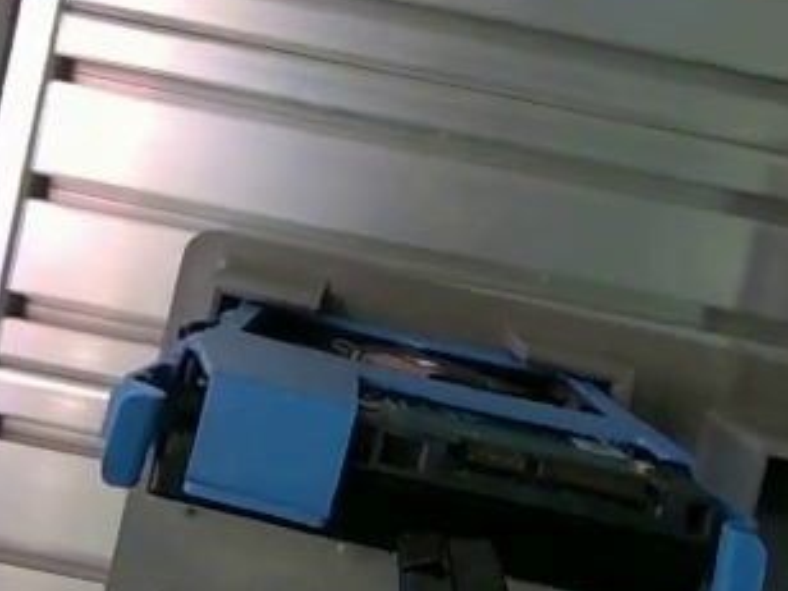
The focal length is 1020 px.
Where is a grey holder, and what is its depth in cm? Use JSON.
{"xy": [594, 323], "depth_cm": 33.2}
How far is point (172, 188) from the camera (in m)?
0.333
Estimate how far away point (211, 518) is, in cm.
32.1
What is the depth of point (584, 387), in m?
0.285
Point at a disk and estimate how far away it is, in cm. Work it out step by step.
Pixel: (415, 459)
Edges: (125, 379), (756, 526)
Span in pixels = √((756 - 125)² + (526 - 379)²) = 648 px
Physical span ≈ 11.2 cm
Depth = focal length × physical span / span in pixels = 1020 × 11.2 / 648 = 17.6 cm
